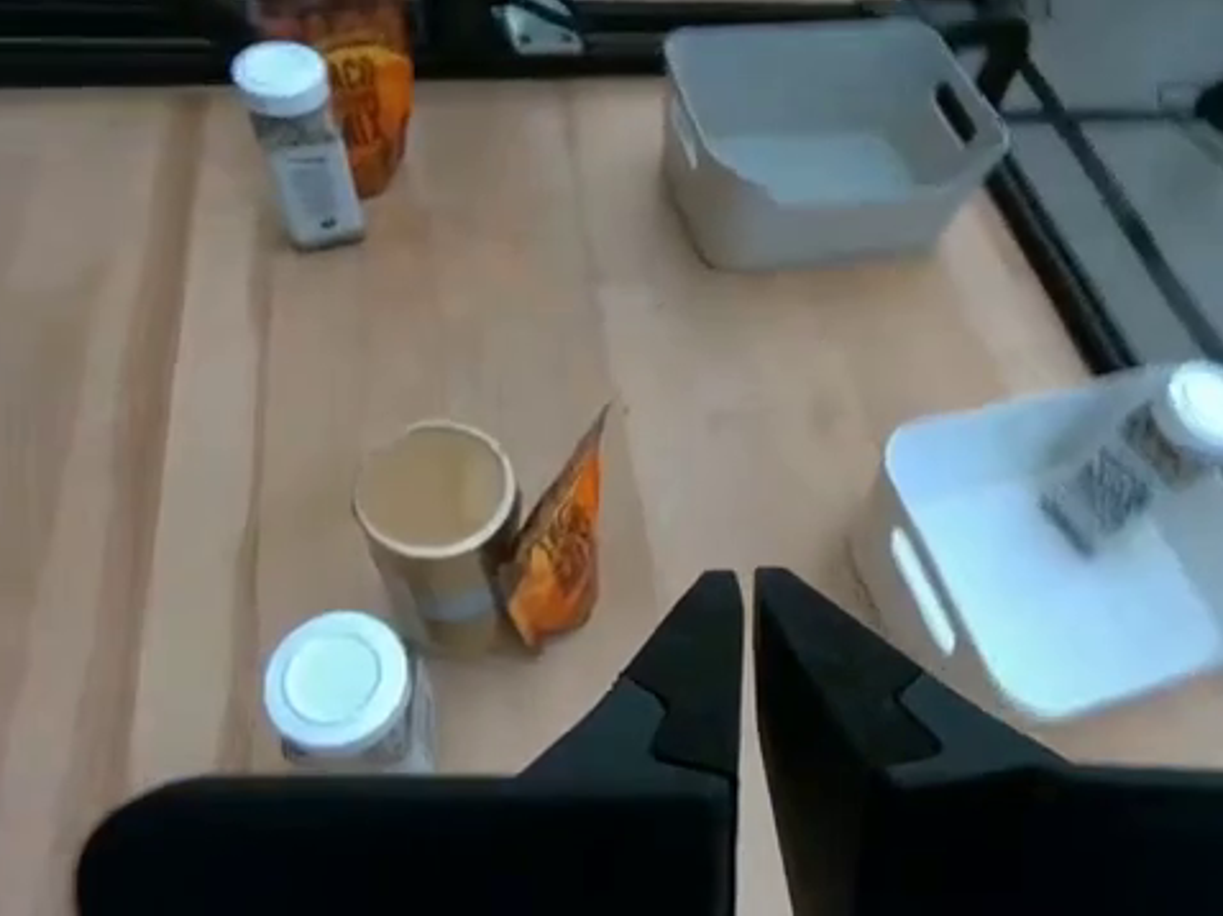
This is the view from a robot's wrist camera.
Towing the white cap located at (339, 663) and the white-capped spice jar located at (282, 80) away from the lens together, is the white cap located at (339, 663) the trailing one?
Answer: yes
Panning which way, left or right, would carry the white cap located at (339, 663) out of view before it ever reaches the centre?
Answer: right
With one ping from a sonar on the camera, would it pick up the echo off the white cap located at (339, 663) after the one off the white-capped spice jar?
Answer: no
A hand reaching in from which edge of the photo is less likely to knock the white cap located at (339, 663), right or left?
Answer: right
